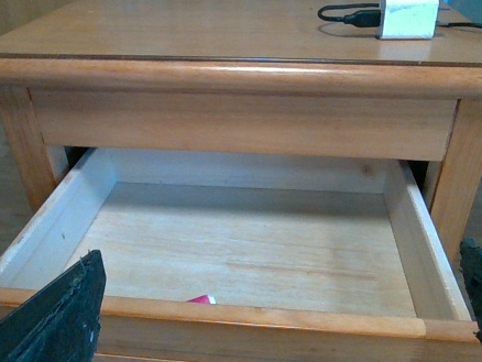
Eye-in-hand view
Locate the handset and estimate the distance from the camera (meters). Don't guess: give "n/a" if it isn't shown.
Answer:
n/a
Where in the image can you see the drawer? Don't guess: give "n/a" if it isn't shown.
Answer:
(330, 321)
